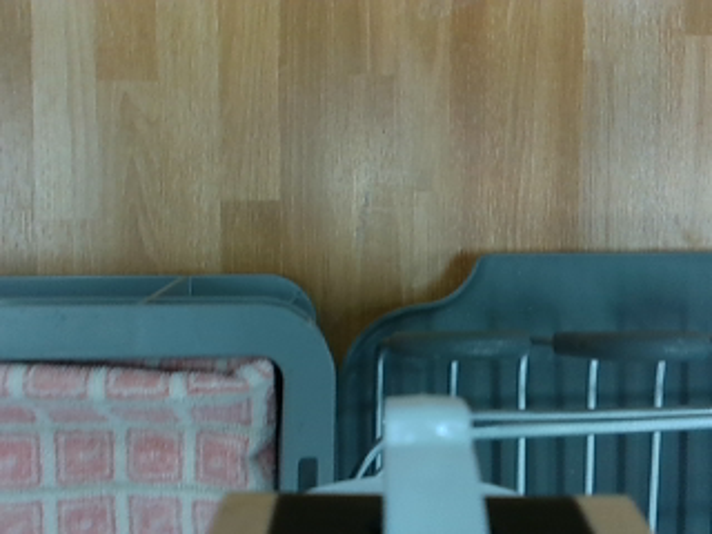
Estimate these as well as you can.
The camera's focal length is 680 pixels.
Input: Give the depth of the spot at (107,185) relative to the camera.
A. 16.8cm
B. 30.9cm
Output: B
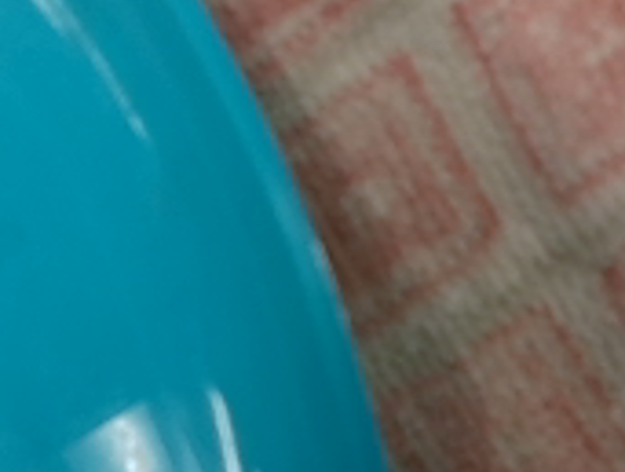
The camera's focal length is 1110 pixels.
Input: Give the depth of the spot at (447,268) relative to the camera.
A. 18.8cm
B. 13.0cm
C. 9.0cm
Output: C
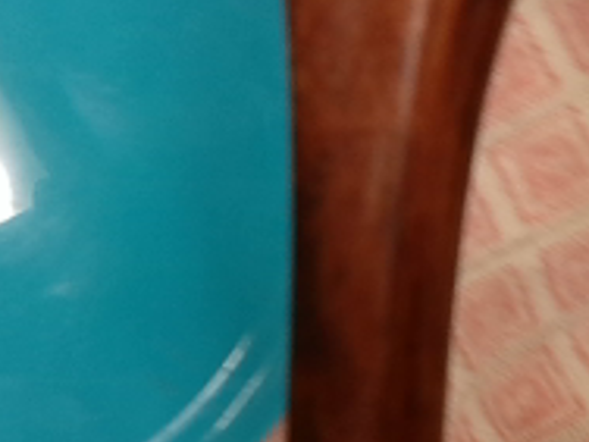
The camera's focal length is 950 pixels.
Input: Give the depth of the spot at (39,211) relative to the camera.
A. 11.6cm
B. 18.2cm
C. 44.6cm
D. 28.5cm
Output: B
